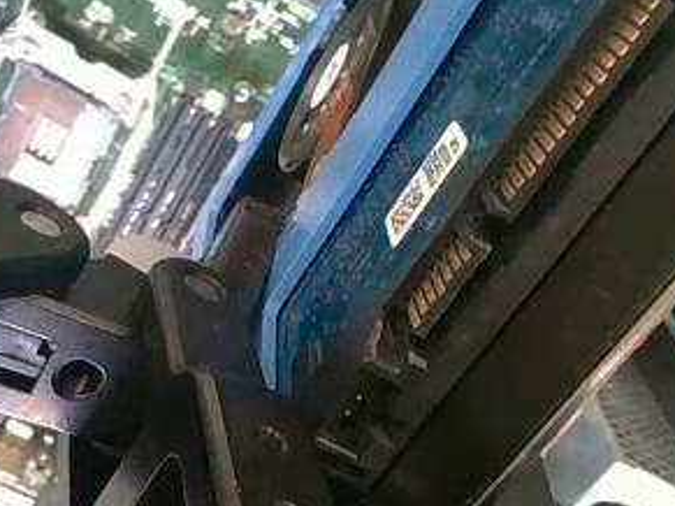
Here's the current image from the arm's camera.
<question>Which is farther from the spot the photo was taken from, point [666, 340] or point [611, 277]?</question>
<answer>Point [666, 340].</answer>
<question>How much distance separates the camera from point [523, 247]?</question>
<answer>9.8 cm.</answer>
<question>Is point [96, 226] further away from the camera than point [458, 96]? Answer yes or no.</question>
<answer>Yes.</answer>
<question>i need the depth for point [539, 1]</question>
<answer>10.5 cm.</answer>
